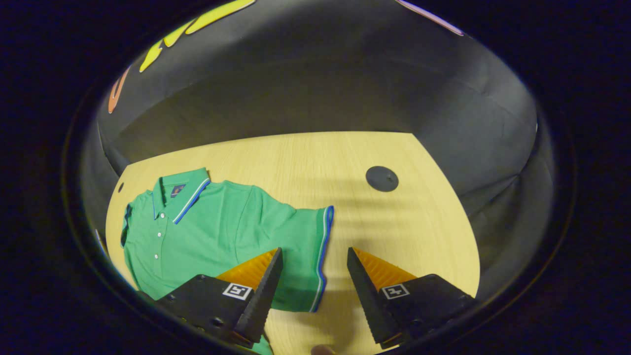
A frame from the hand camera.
- Is the black round disc at (382, 178) nearer the camera than the wooden table at (419, 222), or is it the reverse?
= wooden table
- What's the distance to the green polo shirt at (222, 227) from the camera position? (in m) Number only.
= 0.185
- Please tell me the depth of the spot at (341, 227) as seen from the camera. (in m) Number only.
= 0.185
- Which is nearer to the camera, would you say: the spot at (319, 168) or the spot at (284, 240)?
= spot at (284, 240)
- How far do you reckon the wooden table at (419, 222) is from the green polo shirt at (222, 227)? (in m) Number only.
= 0.262
- Estimate the camera's range to the spot at (415, 95). (in m) Number only.
= 0.201
